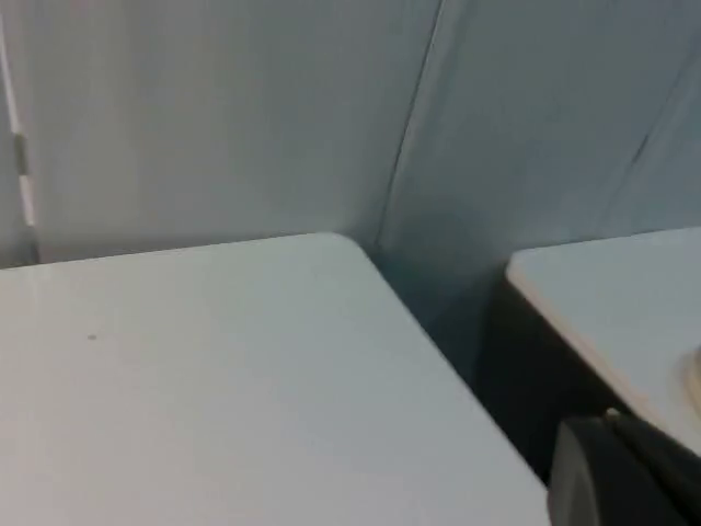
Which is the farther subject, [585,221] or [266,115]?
[585,221]

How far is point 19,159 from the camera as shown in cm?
63.3

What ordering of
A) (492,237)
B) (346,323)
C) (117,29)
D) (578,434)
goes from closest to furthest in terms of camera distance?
(578,434) → (117,29) → (346,323) → (492,237)

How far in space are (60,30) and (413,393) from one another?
0.455 meters

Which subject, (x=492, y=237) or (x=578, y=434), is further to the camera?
(x=492, y=237)

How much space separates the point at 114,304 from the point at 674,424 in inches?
24.34

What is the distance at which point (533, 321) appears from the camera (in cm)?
98.2

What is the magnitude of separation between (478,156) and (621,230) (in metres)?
0.362

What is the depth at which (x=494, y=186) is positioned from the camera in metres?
0.902

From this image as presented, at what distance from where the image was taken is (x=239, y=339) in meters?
0.666

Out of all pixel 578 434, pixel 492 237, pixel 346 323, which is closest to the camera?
pixel 578 434

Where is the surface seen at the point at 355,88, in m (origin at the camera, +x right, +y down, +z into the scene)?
(0.007, -0.209, 0.722)

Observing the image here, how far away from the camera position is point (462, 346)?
1.136 metres

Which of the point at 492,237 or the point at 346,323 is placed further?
the point at 492,237

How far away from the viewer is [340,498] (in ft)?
1.799

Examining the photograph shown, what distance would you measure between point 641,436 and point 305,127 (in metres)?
0.657

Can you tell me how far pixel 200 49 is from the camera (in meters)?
0.631

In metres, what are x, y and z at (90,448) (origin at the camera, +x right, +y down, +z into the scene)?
(-0.207, 0.134, 0.539)

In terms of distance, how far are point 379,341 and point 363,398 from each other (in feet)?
0.279

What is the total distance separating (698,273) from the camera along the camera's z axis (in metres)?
1.031

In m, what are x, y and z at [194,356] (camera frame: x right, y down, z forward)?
(-0.147, 0.071, 0.636)

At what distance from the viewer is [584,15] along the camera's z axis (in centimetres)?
77.7

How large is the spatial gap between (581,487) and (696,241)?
1151mm
